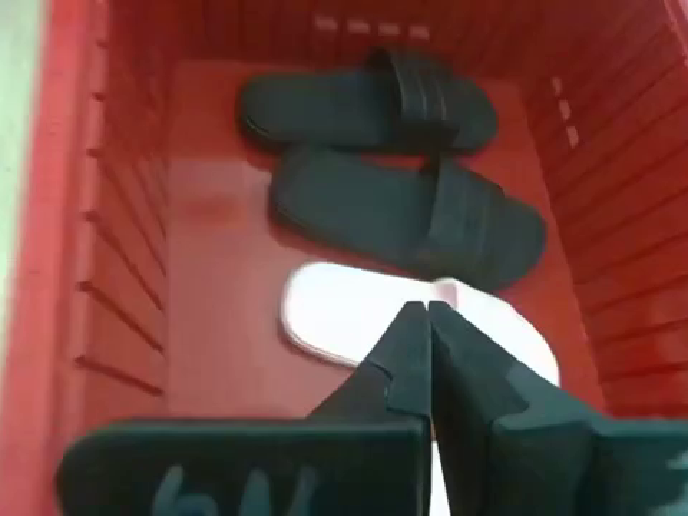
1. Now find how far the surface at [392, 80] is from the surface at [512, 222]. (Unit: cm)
roughly 17.8 cm
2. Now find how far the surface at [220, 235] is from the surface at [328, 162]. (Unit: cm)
roughly 11.3 cm
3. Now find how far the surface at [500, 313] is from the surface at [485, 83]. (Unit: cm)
roughly 28.4 cm
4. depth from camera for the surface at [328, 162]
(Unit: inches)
roughly 16.2 in
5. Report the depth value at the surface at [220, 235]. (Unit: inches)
roughly 15.9 in
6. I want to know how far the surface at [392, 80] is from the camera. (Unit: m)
roughly 0.443 m
